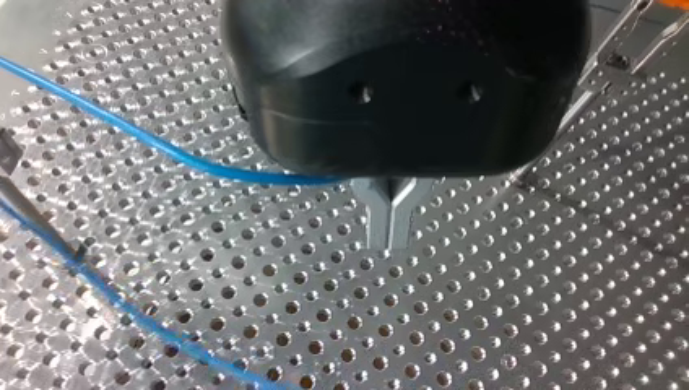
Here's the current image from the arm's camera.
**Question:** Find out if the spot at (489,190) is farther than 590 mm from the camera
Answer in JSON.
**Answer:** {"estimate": false}

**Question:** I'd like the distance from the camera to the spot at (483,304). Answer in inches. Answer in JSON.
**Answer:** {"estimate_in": 12.8}

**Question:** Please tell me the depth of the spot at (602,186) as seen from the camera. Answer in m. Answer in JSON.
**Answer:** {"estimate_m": 0.383}

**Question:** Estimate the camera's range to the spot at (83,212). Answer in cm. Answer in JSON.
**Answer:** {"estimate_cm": 31.3}

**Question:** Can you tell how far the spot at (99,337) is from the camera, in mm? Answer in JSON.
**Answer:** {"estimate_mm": 282}

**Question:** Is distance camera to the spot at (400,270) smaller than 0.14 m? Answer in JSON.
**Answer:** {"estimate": false}

